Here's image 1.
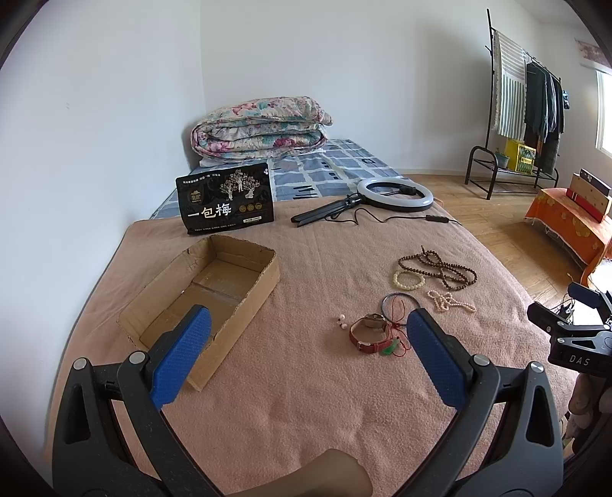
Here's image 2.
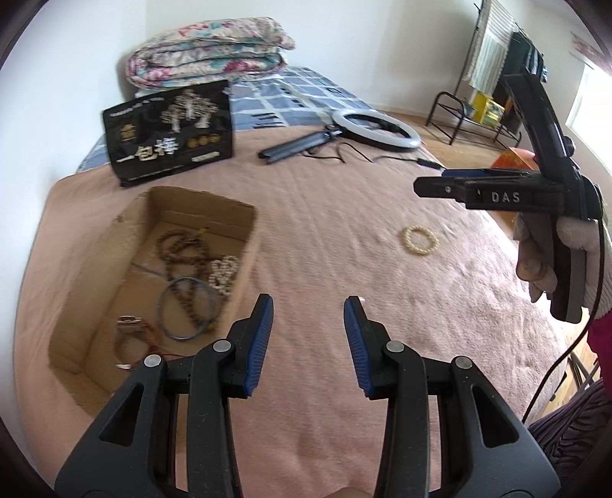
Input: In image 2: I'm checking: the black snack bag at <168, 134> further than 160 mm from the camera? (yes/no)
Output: Yes.
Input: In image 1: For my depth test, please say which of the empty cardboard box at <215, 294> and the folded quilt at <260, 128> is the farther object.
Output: The folded quilt.
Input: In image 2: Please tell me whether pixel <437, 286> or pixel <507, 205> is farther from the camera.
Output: Pixel <437, 286>.
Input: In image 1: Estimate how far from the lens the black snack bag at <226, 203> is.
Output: 551 mm.
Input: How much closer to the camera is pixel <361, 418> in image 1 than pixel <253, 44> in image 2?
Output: 502 mm.
